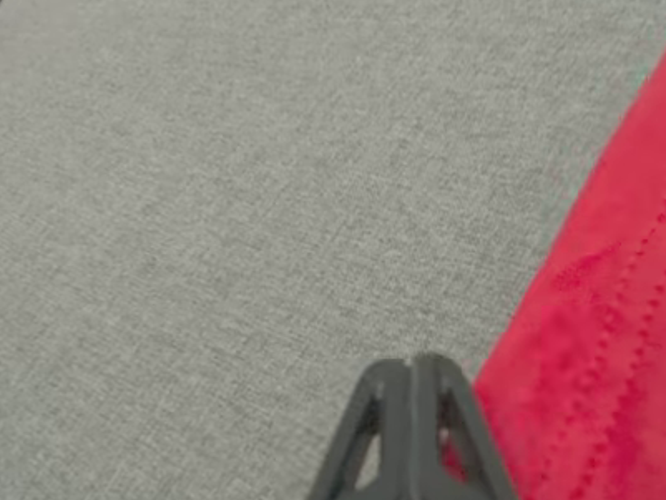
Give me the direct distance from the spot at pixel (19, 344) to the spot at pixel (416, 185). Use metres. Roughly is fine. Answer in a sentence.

The distance separating the spot at pixel (19, 344) and the spot at pixel (416, 185) is roughly 0.13 meters.

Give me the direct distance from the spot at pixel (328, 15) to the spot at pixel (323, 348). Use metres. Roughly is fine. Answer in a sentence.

The distance separating the spot at pixel (328, 15) and the spot at pixel (323, 348) is roughly 0.14 meters.

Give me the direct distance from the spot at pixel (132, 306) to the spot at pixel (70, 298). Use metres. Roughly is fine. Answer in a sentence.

The distance separating the spot at pixel (132, 306) and the spot at pixel (70, 298) is roughly 0.03 meters.

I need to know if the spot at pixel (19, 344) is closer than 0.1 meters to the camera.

no

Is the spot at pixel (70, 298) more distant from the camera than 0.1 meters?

yes

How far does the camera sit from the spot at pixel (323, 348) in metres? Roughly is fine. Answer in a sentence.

The z-distance from the camera to the spot at pixel (323, 348) is 0.19 meters.

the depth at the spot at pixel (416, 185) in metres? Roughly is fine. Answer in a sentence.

The camera is separated from the spot at pixel (416, 185) by 0.21 meters.

